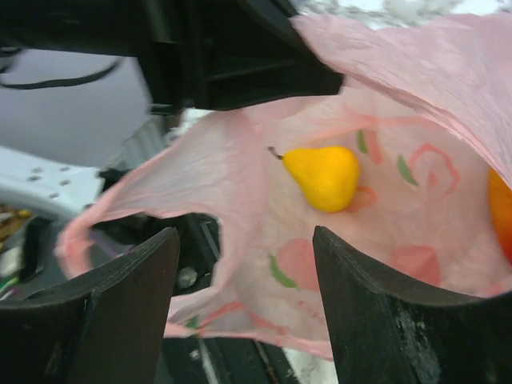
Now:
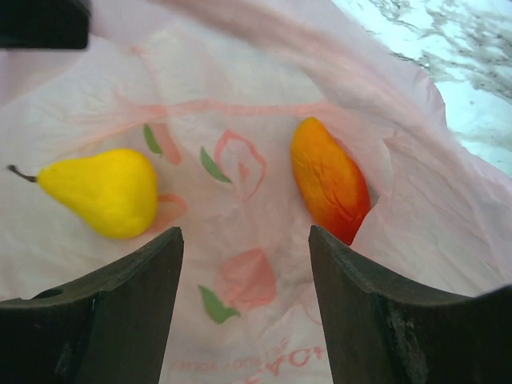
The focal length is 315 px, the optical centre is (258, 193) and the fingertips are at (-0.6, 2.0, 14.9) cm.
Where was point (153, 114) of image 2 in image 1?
[367, 123]
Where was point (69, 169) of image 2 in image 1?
[302, 155]
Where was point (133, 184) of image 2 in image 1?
[341, 173]
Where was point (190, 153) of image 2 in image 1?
[389, 156]
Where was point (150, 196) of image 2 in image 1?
[351, 185]
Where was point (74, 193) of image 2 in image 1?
[303, 172]
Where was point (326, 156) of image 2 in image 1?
out of view
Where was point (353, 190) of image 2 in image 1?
out of view
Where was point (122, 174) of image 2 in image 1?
[334, 165]
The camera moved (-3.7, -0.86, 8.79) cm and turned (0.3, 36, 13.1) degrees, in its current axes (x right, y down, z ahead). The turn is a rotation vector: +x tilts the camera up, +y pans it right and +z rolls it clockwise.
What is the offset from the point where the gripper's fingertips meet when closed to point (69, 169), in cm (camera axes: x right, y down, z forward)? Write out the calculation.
Match in image 1: (302, 155)
Lens distortion: small, but the shift is too small to rely on once the turn is undone
Depth ≈ 23.9 cm
Right of the camera ≈ -14.5 cm
Down from the camera ≈ -1.9 cm
Offset = (right, down, depth) − fingertips = (-14.5, -1.9, 23.9) − (-0.6, 2.0, 14.9) = (-13.9, -3.9, 9.0) cm
Is that point where the fingertips would close? no
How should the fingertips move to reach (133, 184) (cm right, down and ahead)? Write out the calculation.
Match in image 1: (341, 173)
Lens distortion: small
Without the rotation = (341, 173) rotated by (-0.3, -36, -13.1) degrees = (130, 179)
Disparity in y = 179 − 184 = -5 px, too small to triangulate
Depth ≈ 25.6 cm
Right of the camera = (x − centre x) × depth ÷ focal length = (133 − 258) × 25.6 ÷ 315 = -10.2 cm
Down from the camera = (y − centre y) × depth ÷ focal length = (184 − 193) × 25.6 ÷ 315 = -0.7 cm
Offset = (right, down, depth) − fingertips = (-10.2, -0.7, 25.6) − (-0.6, 2.0, 14.9) = (-9.6, -2.7, 10.7) cm
Is that point where the fingertips would close? no
